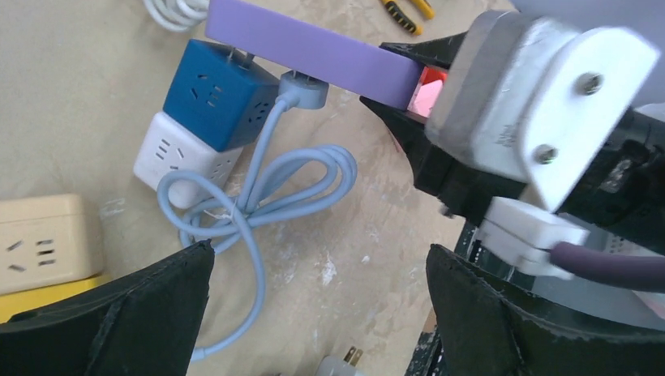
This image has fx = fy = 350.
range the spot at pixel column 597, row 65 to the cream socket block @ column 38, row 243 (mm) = 290
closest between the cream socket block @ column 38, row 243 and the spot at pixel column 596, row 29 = spot at pixel column 596, row 29
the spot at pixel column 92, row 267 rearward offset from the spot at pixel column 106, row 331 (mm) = 158
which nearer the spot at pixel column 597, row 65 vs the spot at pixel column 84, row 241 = spot at pixel column 597, row 65
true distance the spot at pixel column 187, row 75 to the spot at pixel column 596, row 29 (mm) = 240
